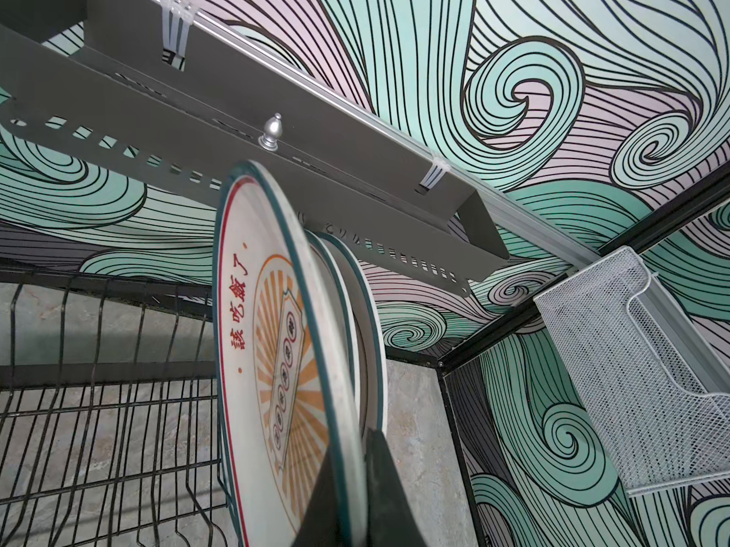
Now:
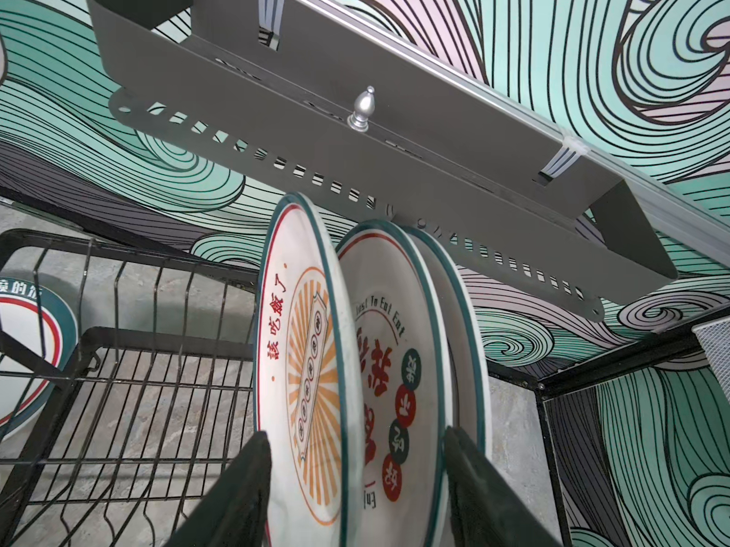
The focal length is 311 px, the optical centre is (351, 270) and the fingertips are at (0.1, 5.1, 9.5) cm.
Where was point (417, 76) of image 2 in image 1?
[317, 104]
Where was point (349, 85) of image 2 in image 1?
[255, 108]
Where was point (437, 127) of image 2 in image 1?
[337, 147]
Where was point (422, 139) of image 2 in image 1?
[322, 156]
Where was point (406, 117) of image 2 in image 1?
[308, 136]
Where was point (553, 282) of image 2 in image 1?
[433, 271]
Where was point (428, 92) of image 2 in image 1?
[327, 118]
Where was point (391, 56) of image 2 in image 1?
[293, 87]
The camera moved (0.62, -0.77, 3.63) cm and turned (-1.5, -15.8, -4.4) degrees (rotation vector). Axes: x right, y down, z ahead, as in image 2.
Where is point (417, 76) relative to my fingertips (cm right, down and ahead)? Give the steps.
In image 1: (317, 104)
Lens distortion: small
With the camera's turn undone = (317, 104) rotated by (1.5, 15.8, 4.4) degrees = (417, 92)
Shift in y = 92 - 76 = 16 px
Pixels from centre = 92 - 270 = -178 px
Depth = (focal length × move down - pixels from centre × move ahead) / shift = (311 × (-0.77) - (-178) × 3.63) / 16 = (-239.47 - (-646.14)) / 16 = 406.67 / 16 = 25.4 cm
Right of the camera ≈ 5.4 cm
Down from the camera ≈ -14.9 cm
From the fingertips = (right, down, depth) - fingertips = (5.4, -14.9, 25.4) - (0.1, 5.1, 9.5) = (5.3, -20.0, 15.9) cm
Would closing now pinch that exact spot? no
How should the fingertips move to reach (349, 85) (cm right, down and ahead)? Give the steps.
In image 1: (255, 108)
Lens distortion: small, but non-square pixels can throw off triangulation
Depth by eye ≈ 26.6 cm
Right of the camera ≈ -0.2 cm
Down from the camera ≈ -14.8 cm
From the fingertips = (right, down, depth) - fingertips = (-0.2, -14.8, 26.6) - (0.1, 5.1, 9.5) = (-0.3, -19.9, 17.1) cm
Would closing now pinch that exact spot? no
